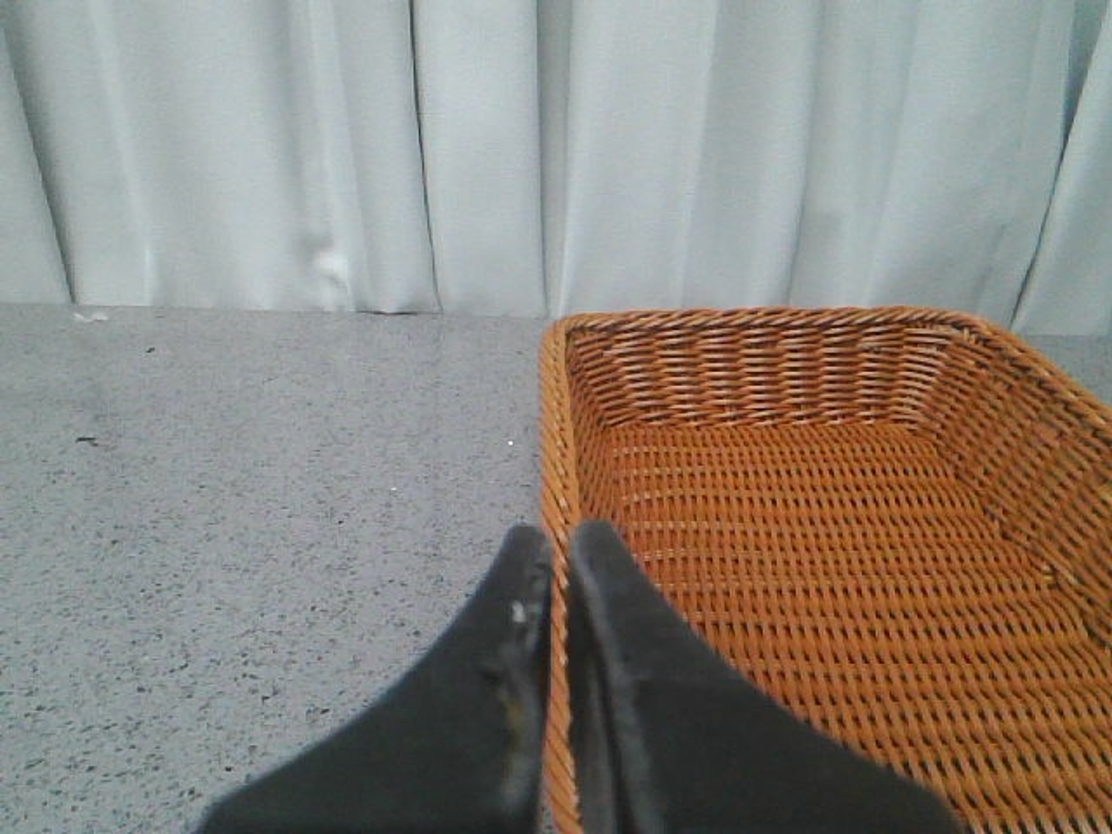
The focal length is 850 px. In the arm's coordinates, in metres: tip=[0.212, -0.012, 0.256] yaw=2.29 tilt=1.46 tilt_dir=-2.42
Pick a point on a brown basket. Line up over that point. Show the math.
Brown basket: at (862, 496)
Spot straight below the gripper: below the image
Offset right in the image ≈ 0.152 m
Offset up in the image ≈ 0.247 m
Image right, in the arm's axes = (cos(yaw), sin(yaw)) = (cos(2.29), sin(2.29)) = (-0.659, 0.752)
Image up, in the arm's axes = (-sin(yaw), cos(yaw)) = (-0.752, -0.659)
Move = offset right × image right + offset up × image up = 0.152 × (-0.659, 0.752) + 0.247 × (-0.752, -0.659) = (-0.286, -0.048) m
Goal = tip + move = (0.212, -0.012) + (-0.286, -0.048) = (-0.074, -0.060) m
Distance to move = √((-0.286)² + (-0.048)²) = 0.290 m
Lined up already (within 0.02 m)? 0.290 ≥ 0.02, so no
